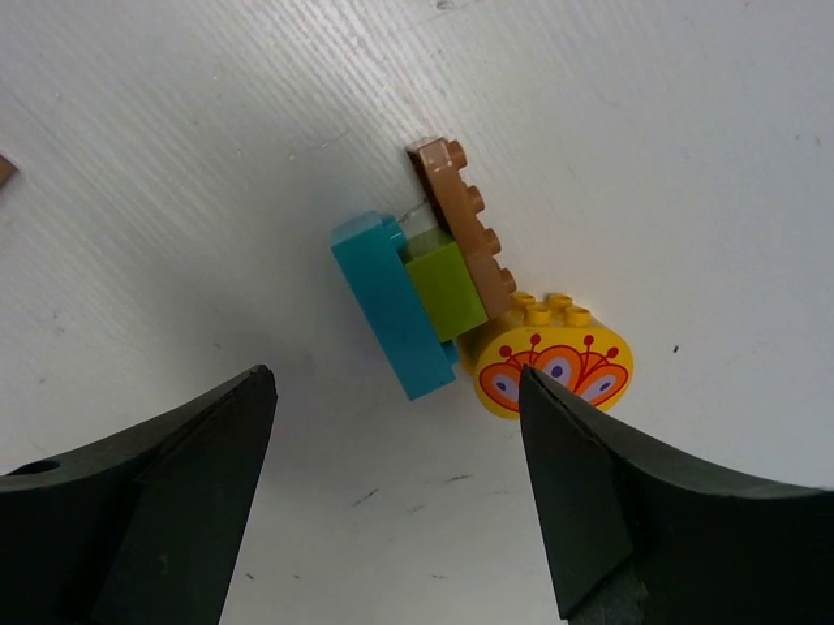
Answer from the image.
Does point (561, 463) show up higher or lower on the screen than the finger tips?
Lower.

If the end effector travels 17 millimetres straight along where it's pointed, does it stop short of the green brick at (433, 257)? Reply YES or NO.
YES.

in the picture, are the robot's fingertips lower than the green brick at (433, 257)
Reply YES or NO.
YES.

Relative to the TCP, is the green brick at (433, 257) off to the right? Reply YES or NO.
YES.

